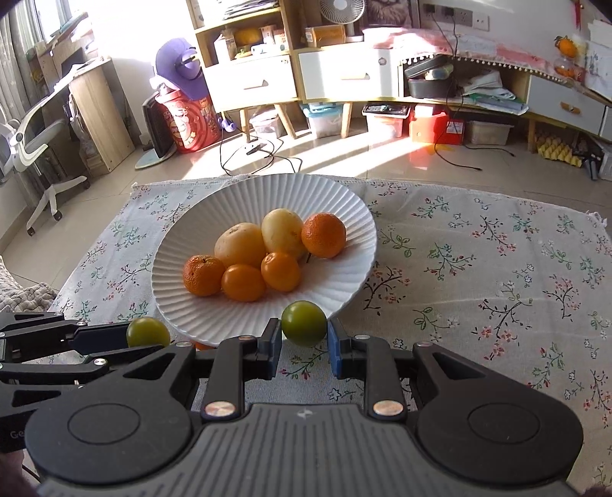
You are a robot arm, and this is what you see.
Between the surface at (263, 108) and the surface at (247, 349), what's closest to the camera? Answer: The surface at (247, 349)
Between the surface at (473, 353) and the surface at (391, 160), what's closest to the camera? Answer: The surface at (473, 353)
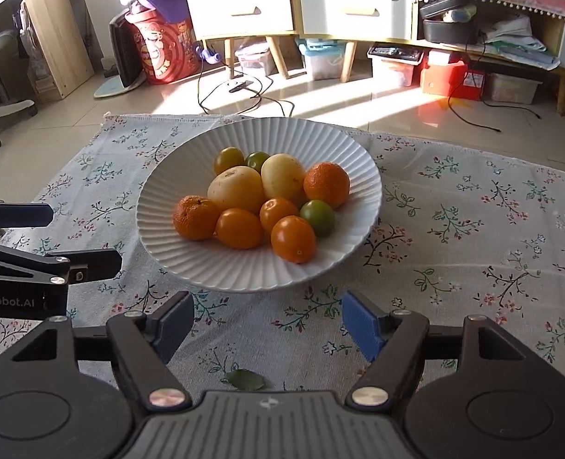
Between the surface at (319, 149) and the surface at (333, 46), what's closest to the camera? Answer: The surface at (319, 149)
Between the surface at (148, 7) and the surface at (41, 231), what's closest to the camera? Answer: The surface at (41, 231)
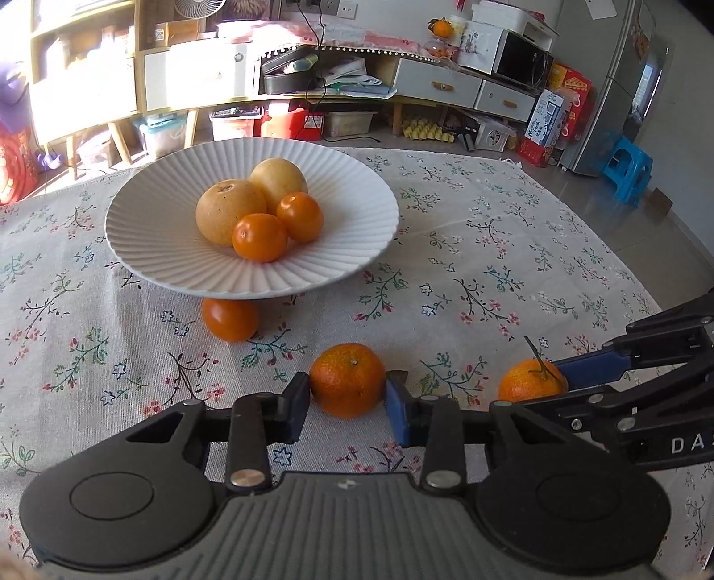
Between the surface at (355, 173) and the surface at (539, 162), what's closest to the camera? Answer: The surface at (355, 173)
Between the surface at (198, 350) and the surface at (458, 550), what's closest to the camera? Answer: The surface at (458, 550)
